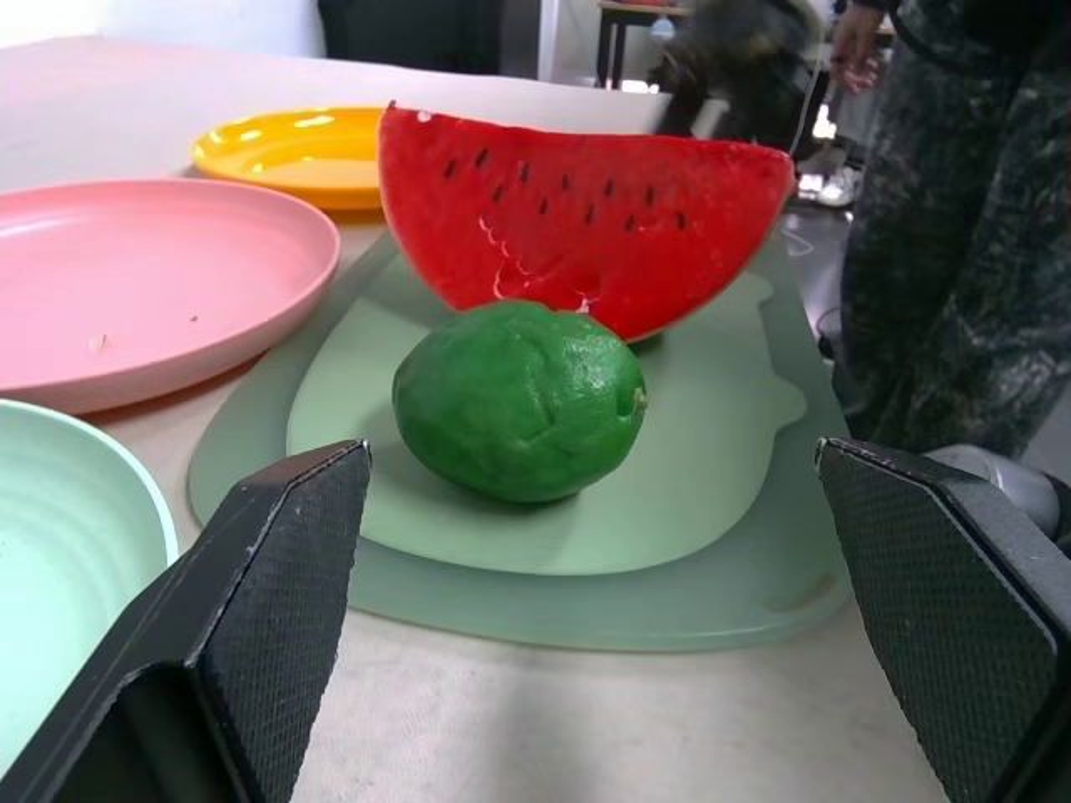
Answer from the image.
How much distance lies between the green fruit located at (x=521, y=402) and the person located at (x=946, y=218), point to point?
92.2 cm
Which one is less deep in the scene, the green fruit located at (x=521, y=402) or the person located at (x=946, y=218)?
The green fruit
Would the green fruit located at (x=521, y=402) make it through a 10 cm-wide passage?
Yep
